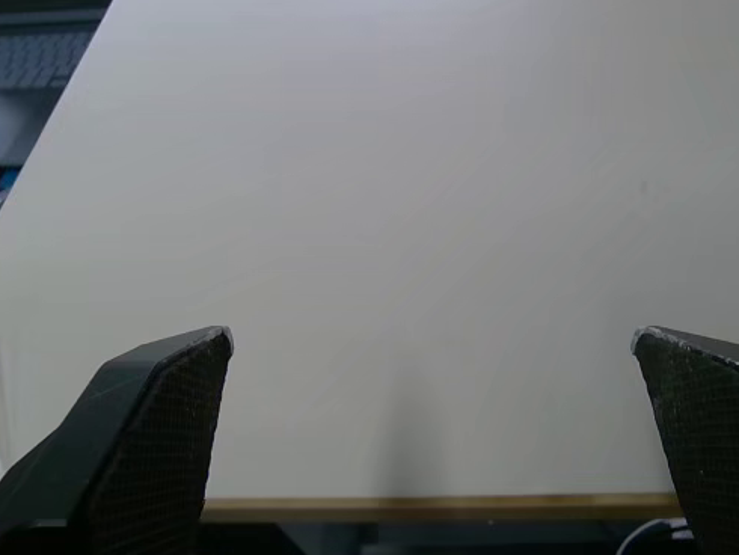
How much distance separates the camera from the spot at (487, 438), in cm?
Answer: 16.1 centimeters.
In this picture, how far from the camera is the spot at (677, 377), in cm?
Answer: 8.8 centimeters.
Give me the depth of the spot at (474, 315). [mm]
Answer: 186 millimeters.
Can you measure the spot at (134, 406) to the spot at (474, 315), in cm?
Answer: 13.3 centimeters.
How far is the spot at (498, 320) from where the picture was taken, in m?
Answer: 0.184 meters.
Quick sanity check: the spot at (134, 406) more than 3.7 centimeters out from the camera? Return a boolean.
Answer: True
